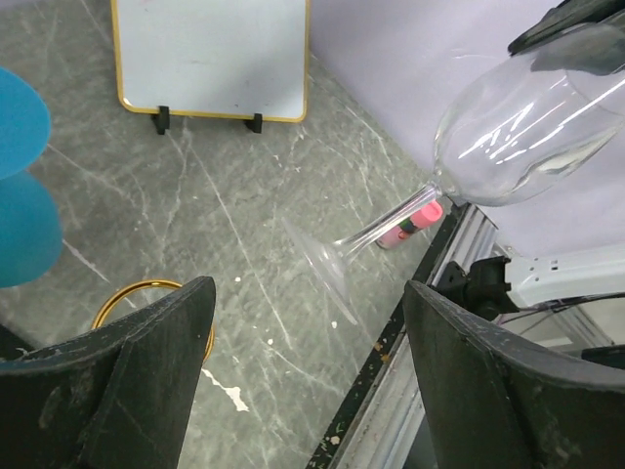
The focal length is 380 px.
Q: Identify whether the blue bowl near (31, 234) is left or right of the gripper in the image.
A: Left
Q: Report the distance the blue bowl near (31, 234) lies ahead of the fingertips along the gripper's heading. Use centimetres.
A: 9.2 cm
